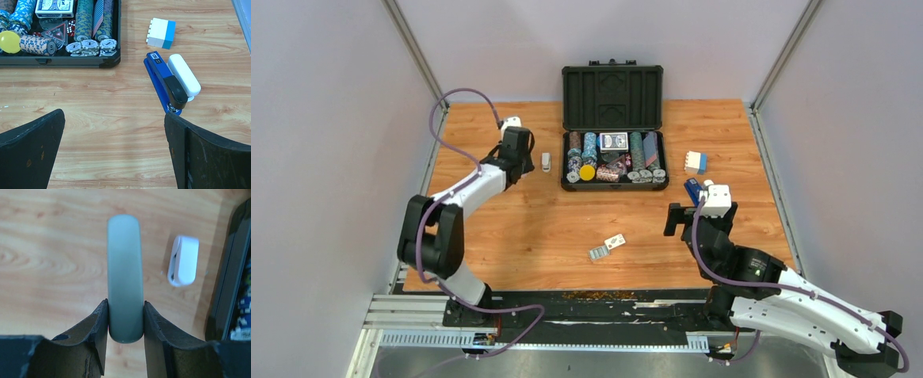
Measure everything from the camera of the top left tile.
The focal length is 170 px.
Question: In this picture, how far from the camera is the blue stapler seen at (x=163, y=80)?
A: 716 millimeters B: 337 millimeters
Answer: B

Question: whats the distance to the white-and-blue block seen at (x=160, y=33) from the gripper fingers
A: 323 millimeters B: 707 millimeters
Answer: A

Question: Is the blue stapler seen at (x=163, y=80) found on the right side of the jaws from the camera's view?
A: Yes B: No
Answer: A

